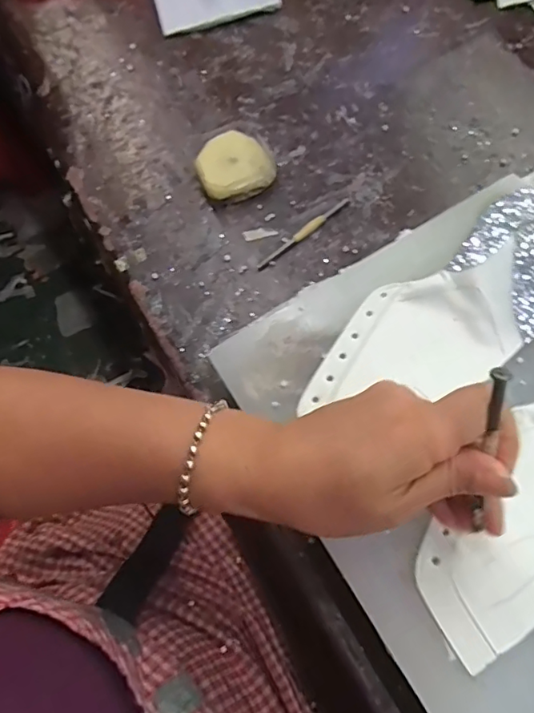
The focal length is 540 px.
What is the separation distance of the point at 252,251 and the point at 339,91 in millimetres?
201

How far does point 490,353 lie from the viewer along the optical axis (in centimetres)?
33.7

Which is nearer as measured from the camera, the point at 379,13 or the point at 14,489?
the point at 14,489

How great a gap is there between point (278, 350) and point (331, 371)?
0.039 m

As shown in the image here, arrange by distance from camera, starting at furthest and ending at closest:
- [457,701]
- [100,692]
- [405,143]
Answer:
[405,143], [457,701], [100,692]

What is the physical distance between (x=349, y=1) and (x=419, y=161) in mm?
228

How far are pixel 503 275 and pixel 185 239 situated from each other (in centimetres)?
25.6

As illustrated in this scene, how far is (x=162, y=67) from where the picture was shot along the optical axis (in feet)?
1.788

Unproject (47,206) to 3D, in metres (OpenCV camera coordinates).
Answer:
(-0.532, -0.370, 1.348)

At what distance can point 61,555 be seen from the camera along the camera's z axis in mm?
481

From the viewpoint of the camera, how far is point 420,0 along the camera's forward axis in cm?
55.2

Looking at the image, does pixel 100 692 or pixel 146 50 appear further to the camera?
pixel 146 50

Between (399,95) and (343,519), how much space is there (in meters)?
0.422

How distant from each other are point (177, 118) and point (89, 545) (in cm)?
39.7

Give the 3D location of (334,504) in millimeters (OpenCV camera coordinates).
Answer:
(30, 65, 240)

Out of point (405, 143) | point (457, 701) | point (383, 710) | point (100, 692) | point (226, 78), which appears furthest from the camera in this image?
point (226, 78)

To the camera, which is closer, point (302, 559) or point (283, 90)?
point (302, 559)

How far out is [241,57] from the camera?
0.540 meters

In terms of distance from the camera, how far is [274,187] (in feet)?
1.527

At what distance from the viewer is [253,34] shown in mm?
554

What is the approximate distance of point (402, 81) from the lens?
505 millimetres

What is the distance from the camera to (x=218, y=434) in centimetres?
27.3

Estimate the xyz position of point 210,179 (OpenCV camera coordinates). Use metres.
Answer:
(-0.046, -0.147, 0.444)
